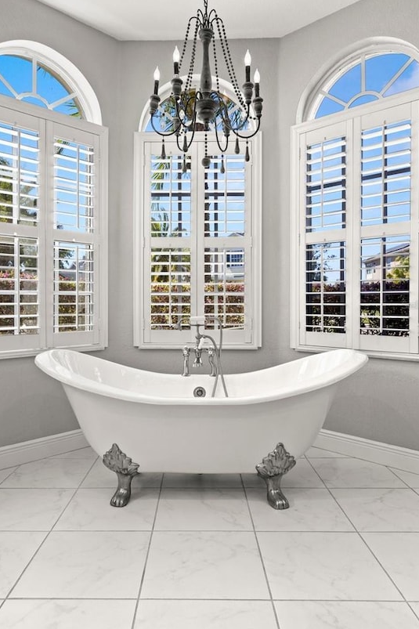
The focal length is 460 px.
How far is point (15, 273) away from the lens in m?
3.01

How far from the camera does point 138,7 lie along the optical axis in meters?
3.14

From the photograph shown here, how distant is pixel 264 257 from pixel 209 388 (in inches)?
47.1

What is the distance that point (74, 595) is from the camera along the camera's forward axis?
1701 millimetres

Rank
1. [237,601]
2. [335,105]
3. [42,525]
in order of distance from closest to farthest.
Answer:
[237,601], [42,525], [335,105]

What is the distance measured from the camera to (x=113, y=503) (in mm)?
2457

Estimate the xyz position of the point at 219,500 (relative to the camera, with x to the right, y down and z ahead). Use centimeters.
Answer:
(5, 100, 254)

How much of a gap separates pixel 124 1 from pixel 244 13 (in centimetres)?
84

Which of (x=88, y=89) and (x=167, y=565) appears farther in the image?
(x=88, y=89)

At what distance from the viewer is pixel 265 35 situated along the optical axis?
11.6ft

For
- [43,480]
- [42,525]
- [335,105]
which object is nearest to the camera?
[42,525]

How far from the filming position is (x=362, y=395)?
325 centimetres

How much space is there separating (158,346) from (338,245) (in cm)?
153

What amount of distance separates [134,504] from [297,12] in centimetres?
339

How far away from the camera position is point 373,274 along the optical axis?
315 cm

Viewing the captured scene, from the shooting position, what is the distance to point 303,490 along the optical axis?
2.68 meters

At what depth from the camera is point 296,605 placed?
5.48 feet

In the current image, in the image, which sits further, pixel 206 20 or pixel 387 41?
pixel 387 41

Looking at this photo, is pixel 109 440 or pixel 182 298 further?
pixel 182 298

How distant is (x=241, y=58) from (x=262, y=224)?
4.23 ft

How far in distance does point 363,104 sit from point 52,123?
2163 mm

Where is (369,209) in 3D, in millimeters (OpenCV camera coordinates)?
(1083, -713, 3170)

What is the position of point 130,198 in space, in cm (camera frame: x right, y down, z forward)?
(-62, -91, 361)
